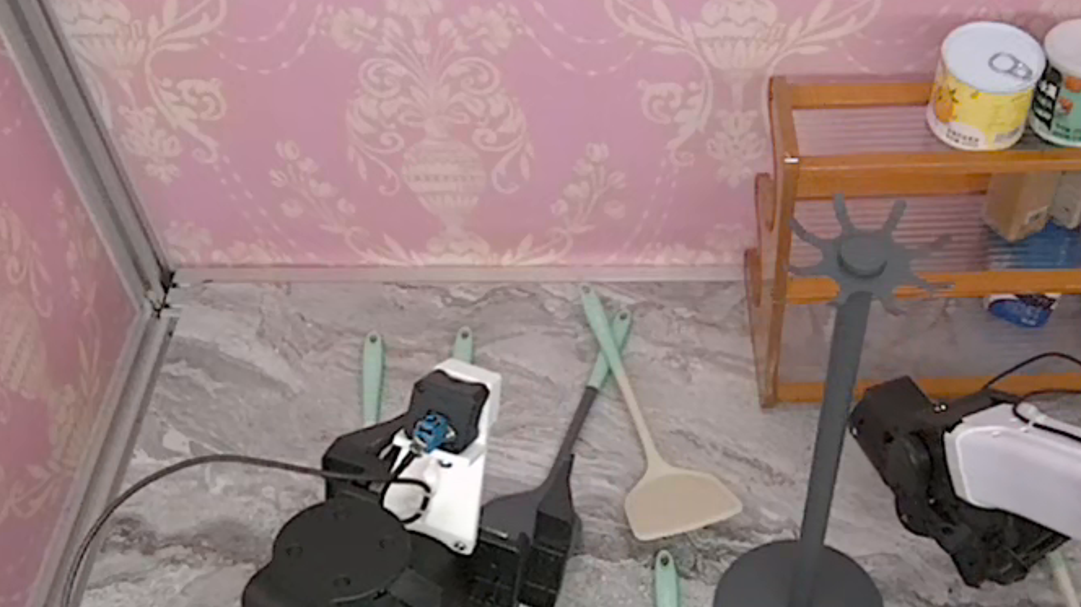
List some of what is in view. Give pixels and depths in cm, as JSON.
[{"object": "yellow pineapple can", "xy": [980, 100], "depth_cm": 87.7}]
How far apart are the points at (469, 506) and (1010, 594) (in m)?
0.559
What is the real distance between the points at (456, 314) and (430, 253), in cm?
9.3
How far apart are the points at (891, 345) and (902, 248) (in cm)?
50.0
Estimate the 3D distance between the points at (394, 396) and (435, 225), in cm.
19.1
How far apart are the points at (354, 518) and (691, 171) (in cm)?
70.7
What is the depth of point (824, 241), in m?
0.692
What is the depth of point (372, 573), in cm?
50.1
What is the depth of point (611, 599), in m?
0.999
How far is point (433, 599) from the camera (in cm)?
59.2
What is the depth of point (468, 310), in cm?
120.2
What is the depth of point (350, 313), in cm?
119.8
